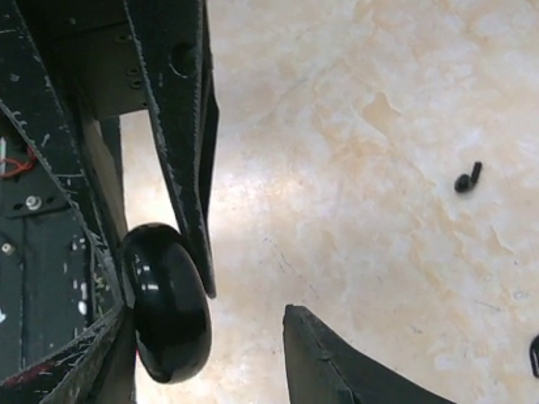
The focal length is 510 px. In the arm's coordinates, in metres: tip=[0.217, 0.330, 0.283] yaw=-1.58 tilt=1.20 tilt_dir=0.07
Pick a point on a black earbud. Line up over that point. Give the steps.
Black earbud: at (170, 311)
Going straight down, the gripper lands at: (285, 379)
Gap right in the picture ≈ -0.014 m
Gap up in the picture ≈ 0.001 m
Picture right, in the arm's axes = (cos(yaw), sin(yaw)) = (cos(-1.58), sin(-1.58)) = (-0.009, -1.000)
Picture up, in the arm's axes = (-sin(yaw), cos(yaw)) = (1.000, -0.009)
Move = gap right × picture right + gap up × picture up = -0.014 × (-0.009, -1.000) + 0.001 × (1.000, -0.009) = (0.001, 0.014) m
New position = tip + move = (0.217, 0.330) + (0.001, 0.014) = (0.218, 0.344) m
Length of the move = √(0.001² + 0.014²) = 0.014 m
Lined up already (within 0.02 m)? 0.014 < 0.02, so yes
